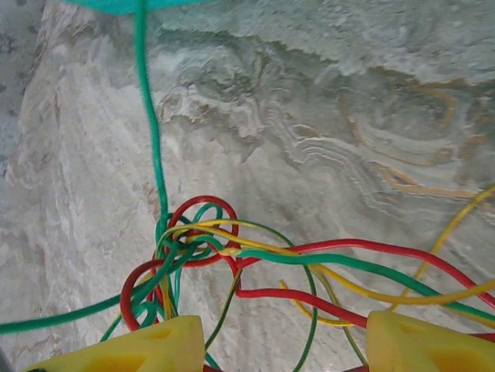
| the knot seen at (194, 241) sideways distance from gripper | Left: 4.4cm |
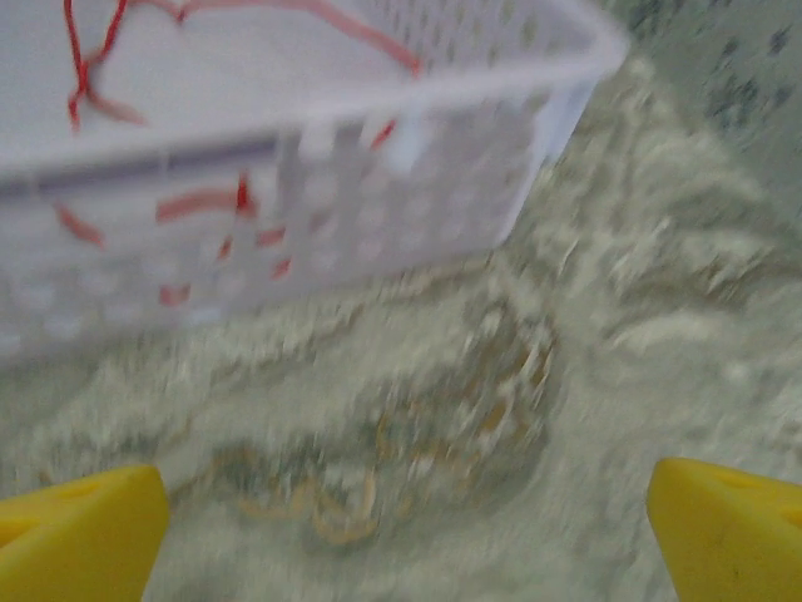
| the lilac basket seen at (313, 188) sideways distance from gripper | Left: 2.3cm |
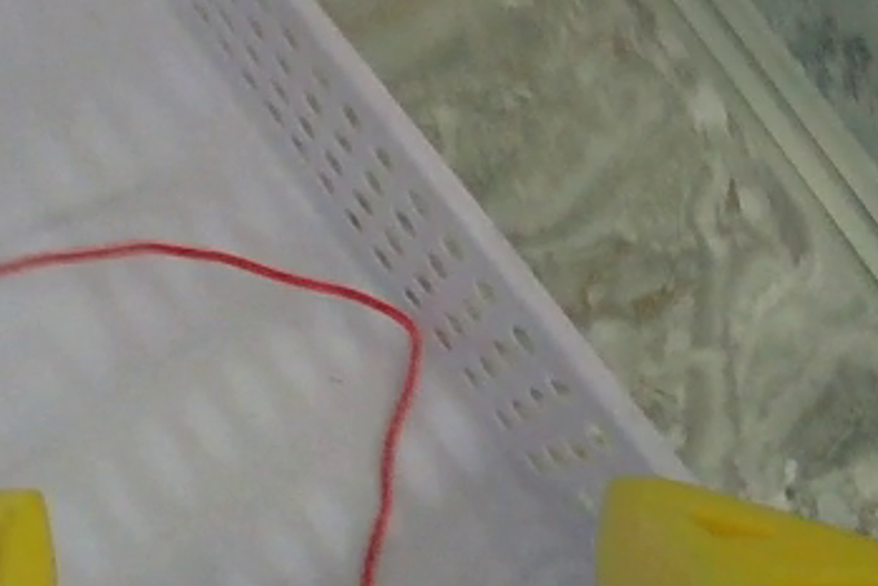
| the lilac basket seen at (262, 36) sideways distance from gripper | Left: 1.6cm |
